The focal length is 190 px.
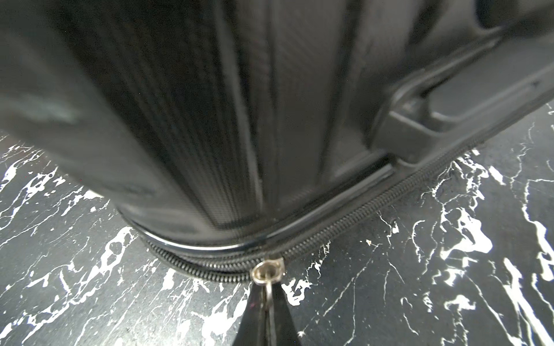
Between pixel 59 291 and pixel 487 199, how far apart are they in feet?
1.391

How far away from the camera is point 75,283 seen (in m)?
0.183

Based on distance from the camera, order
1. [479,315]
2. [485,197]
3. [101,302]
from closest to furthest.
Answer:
[479,315] → [101,302] → [485,197]

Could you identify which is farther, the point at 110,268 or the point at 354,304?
the point at 110,268

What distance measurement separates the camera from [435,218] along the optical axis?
0.622ft

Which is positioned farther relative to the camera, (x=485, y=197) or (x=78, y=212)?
(x=78, y=212)

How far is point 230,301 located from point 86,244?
0.166m

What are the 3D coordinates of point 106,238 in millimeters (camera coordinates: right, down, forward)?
(-172, 62, 205)

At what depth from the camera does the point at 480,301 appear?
15.4 cm

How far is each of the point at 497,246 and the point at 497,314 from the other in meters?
0.056

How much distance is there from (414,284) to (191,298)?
7.51 inches

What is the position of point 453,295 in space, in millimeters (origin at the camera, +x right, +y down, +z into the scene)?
(149, 91, 157)

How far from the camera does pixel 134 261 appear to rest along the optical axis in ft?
0.623

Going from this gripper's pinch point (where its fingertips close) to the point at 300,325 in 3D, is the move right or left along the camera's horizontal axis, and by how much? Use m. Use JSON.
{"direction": "right", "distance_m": 0.024}

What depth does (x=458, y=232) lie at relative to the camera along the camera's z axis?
181mm

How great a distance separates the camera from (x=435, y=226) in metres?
0.186

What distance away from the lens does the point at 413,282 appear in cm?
16.3

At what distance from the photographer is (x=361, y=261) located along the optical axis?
17.5 cm

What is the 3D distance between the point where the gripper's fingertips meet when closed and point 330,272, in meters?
0.098

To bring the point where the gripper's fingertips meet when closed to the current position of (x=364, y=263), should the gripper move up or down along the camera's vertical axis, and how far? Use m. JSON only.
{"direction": "down", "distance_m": 0.023}

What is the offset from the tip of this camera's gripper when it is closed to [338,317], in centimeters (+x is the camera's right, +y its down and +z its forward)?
(5.4, 5.6, 6.0)

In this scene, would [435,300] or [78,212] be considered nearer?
[435,300]

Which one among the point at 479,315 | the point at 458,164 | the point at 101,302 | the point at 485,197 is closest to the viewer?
the point at 479,315

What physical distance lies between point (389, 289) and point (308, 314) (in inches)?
2.81

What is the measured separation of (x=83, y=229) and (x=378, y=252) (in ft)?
1.002

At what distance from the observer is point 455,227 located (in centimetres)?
18.4

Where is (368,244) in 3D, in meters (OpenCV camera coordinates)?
(0.093, 0.060, 0.182)
